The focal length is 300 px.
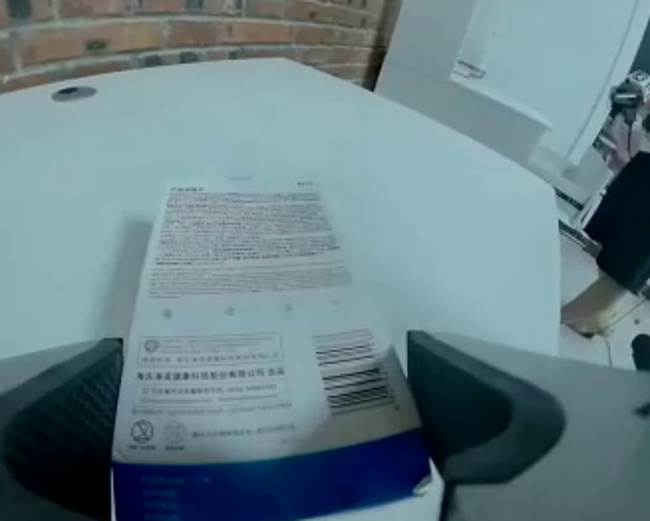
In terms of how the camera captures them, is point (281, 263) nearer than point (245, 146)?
Yes

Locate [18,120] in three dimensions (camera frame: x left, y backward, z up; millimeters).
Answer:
(330, -195, 137)

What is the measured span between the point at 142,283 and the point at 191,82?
0.403 m

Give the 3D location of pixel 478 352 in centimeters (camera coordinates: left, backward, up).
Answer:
(-4.1, -7.9, -2.5)

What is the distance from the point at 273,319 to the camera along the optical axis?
0.099m

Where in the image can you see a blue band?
(273, 486)

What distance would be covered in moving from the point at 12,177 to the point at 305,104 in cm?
37.3

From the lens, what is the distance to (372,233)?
0.239 m

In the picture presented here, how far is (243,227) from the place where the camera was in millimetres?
112

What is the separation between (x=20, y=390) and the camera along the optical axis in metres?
0.043

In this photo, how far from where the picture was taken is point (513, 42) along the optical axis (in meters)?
1.341

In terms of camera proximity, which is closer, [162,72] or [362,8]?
[162,72]

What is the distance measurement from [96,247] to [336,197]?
19.0cm

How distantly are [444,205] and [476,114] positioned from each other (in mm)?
803

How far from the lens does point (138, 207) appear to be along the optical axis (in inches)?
7.22

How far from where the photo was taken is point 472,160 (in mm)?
412

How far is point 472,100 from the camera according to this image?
85.9cm

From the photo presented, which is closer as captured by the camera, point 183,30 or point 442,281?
point 442,281
